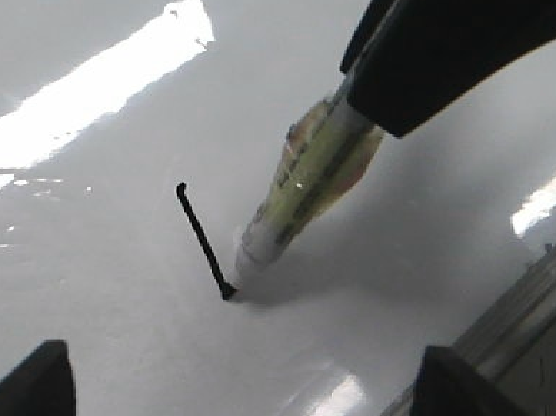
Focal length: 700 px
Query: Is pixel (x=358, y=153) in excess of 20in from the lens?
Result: no
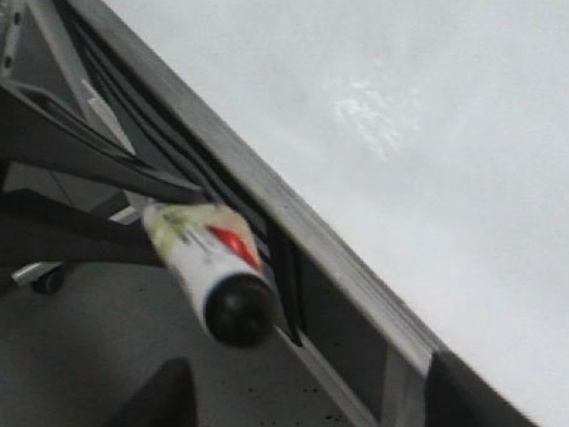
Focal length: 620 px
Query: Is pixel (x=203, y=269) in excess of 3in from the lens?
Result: yes
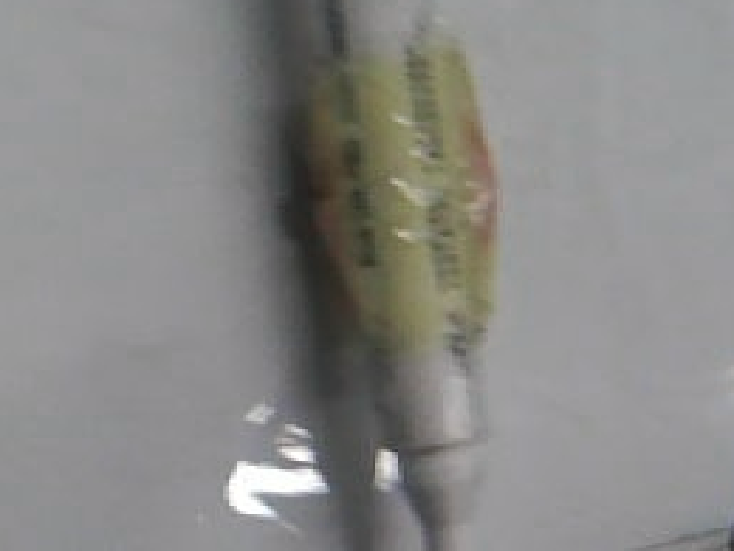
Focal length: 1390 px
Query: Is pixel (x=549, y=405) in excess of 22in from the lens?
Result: no
